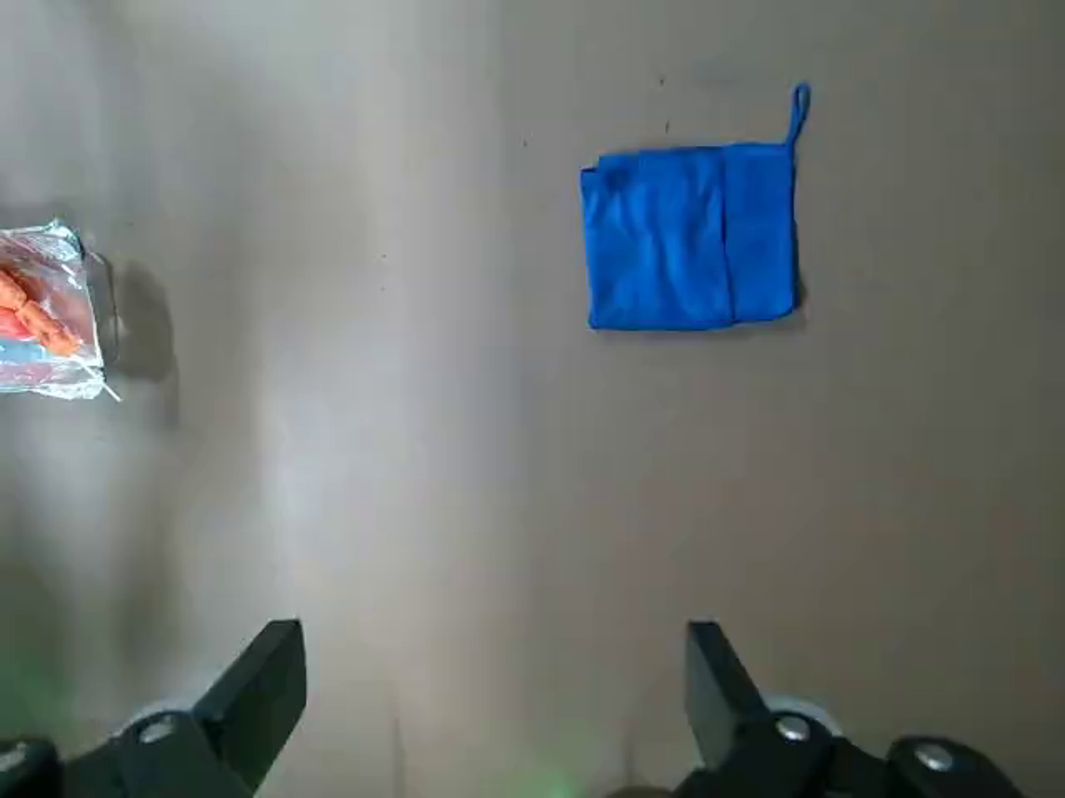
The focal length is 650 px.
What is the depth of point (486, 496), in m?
0.601
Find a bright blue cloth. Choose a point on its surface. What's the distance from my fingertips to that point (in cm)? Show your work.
Where the fingertips would meet: pixel (499, 627), depth: about 15.6 cm
Bright blue cloth: pixel (689, 228), depth: about 53.0 cm
Forward = object depth - fingertip depth = 53.0 - 15.6 = 37.4 cm
Right of the fingertips: about 13.6 cm
Down from the fingertips: about -19.8 cm
Distance = sqrt(forward^2 + right^2 + down^2) = sqrt(37.4^2 + 13.6^2 + (-19.8)^2) = 44.4 cm
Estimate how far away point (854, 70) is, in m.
0.503
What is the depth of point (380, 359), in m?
0.588
